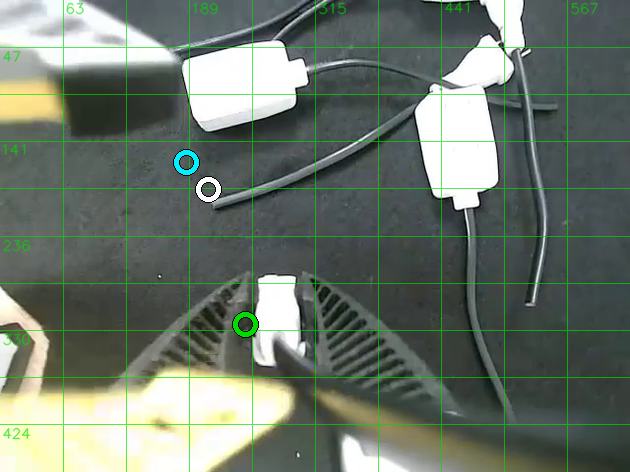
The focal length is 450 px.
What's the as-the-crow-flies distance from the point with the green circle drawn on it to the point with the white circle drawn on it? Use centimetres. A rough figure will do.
Around 12 cm

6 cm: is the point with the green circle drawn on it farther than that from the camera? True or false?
True

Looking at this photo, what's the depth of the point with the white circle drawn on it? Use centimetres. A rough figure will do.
Around 22 cm

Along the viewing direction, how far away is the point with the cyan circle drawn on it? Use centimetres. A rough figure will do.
Around 23 cm

